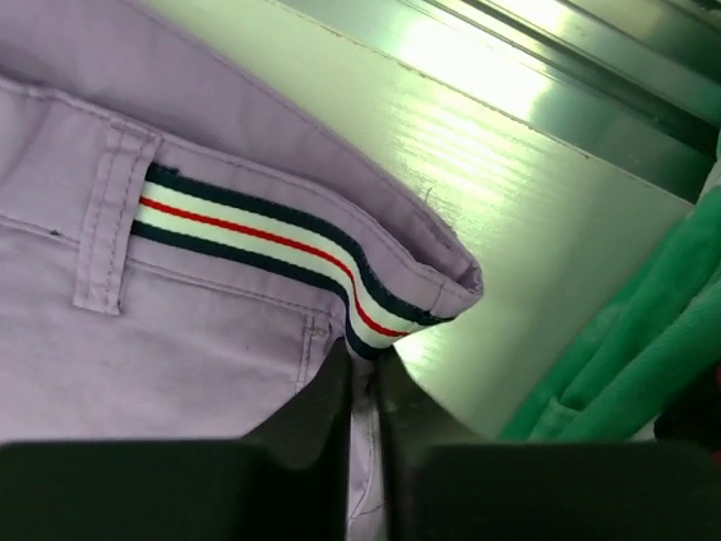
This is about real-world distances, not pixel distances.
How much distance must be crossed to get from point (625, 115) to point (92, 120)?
14.0cm

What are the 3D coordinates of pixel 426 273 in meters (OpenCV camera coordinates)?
(0.016, 0.001, 0.121)

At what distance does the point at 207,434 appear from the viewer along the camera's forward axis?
0.494ft

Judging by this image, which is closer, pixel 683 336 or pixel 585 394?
pixel 683 336

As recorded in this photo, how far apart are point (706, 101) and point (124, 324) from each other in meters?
0.173

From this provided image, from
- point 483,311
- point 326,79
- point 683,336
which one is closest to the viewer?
point 683,336

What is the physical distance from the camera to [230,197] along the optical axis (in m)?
0.133

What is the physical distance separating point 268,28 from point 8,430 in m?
0.137

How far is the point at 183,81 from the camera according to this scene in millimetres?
127

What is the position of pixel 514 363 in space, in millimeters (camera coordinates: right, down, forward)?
(49, 30, 158)

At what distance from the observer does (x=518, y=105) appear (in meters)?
0.132

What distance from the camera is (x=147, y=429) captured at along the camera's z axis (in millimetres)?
149

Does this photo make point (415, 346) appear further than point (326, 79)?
Yes

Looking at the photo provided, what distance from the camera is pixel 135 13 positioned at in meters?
0.121

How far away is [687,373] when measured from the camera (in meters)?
0.104

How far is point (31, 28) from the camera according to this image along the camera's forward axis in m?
0.121

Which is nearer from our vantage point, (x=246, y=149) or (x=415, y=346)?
(x=246, y=149)

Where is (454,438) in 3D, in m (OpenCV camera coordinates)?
(0.015, 0.026, 0.077)

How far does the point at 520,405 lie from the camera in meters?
0.164

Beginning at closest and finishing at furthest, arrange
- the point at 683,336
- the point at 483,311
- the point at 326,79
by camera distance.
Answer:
the point at 683,336
the point at 326,79
the point at 483,311

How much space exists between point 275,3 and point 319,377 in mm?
90

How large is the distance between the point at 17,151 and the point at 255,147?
0.060m

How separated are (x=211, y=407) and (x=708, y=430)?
12.6cm
